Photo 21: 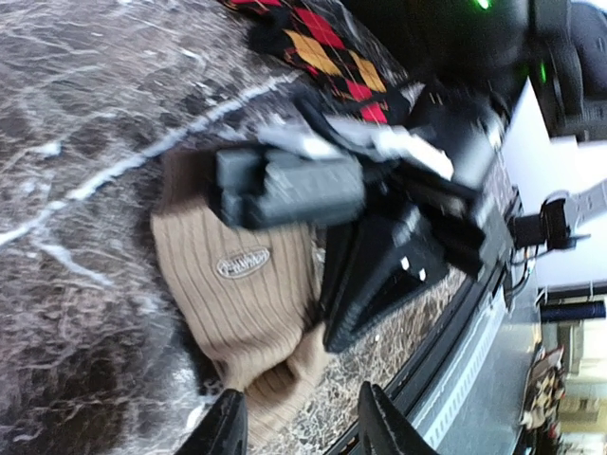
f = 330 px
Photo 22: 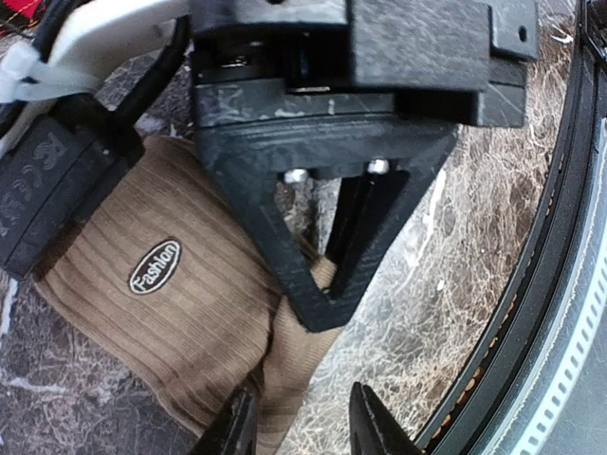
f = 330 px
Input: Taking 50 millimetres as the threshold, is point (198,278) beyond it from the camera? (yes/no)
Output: Yes.
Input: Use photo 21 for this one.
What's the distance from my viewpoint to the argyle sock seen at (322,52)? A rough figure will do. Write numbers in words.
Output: Two hundred twenty-eight millimetres.
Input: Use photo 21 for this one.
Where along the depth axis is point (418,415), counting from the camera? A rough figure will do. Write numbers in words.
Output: Two hundred forty-five millimetres.
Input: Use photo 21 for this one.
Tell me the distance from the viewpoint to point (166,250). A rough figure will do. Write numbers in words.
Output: One hundred thirty-one millimetres.
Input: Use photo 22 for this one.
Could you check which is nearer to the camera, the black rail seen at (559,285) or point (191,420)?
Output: Point (191,420).
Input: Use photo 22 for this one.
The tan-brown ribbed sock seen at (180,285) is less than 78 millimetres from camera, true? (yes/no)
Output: No.
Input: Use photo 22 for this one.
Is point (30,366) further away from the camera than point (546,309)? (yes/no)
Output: No.
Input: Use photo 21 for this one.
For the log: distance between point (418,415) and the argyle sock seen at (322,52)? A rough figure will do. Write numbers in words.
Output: Three hundred eighteen millimetres.
